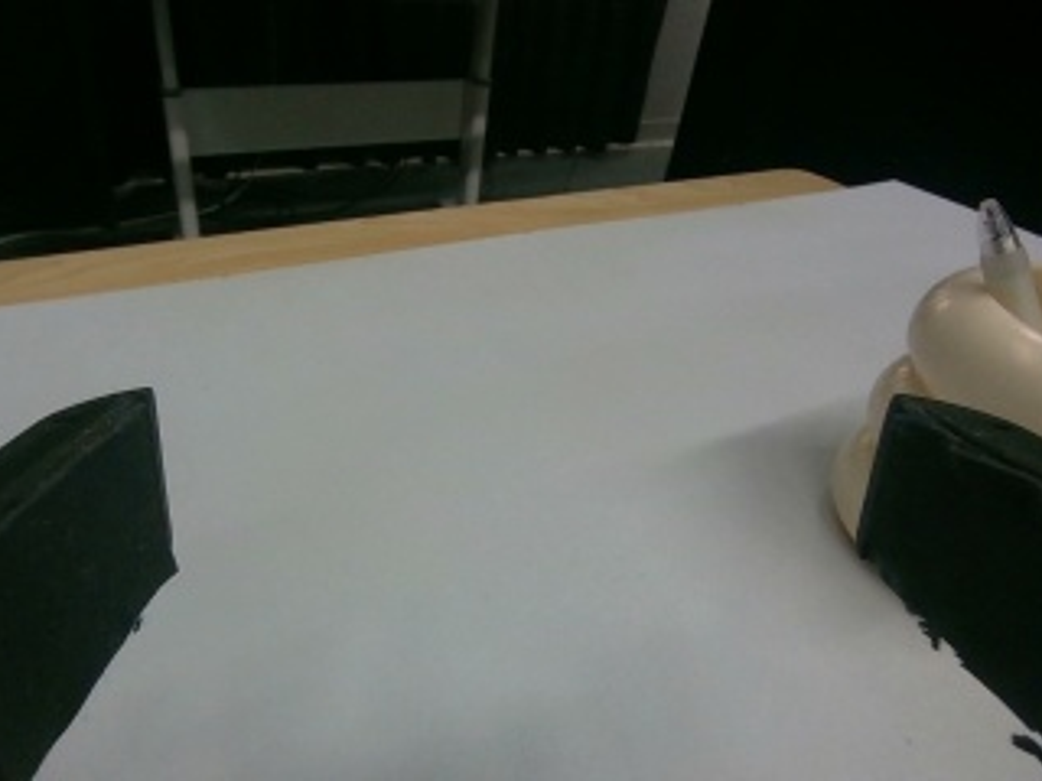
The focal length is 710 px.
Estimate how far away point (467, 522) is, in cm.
25.8
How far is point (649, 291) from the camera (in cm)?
42.0
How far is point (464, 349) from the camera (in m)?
0.351
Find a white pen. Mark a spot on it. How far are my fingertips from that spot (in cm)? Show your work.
Where the fingertips would meet: pixel (506, 438), depth ≈ 11.4 cm
White pen: pixel (1004, 261), depth ≈ 21.2 cm
Forward = object depth - fingertip depth = 21.2 - 11.4 = 9.8 cm
Right of the fingertips ≈ 16.0 cm
Down from the fingertips ≈ -4.7 cm
Distance = √(forward² + right² + down²) = √(9.8² + 16.0² + (-4.7)²) = 19.3 cm
